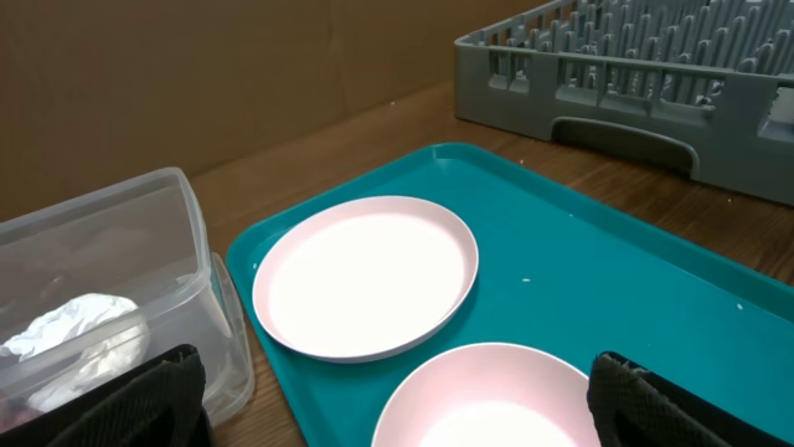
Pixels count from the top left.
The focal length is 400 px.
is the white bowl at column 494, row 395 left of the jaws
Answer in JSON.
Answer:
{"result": false}
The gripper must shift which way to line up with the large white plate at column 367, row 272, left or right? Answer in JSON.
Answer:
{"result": "left"}
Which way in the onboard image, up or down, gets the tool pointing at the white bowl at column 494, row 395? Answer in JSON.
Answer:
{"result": "down"}
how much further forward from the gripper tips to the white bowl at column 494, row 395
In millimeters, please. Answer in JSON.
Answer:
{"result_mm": 91}
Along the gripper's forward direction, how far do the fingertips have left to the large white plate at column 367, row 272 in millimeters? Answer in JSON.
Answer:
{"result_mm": 224}
